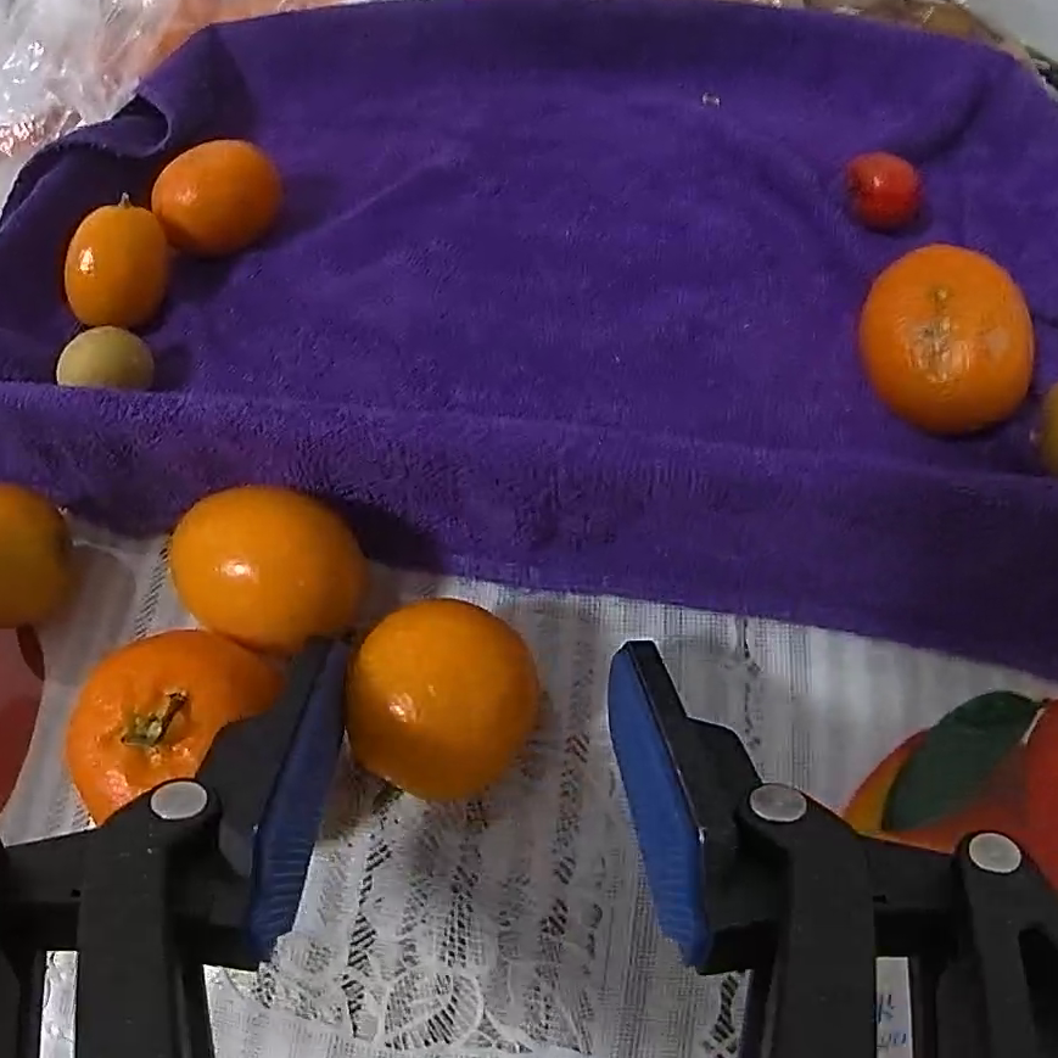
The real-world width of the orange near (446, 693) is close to 28 millimeters.
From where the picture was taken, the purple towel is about 181 millimeters away.
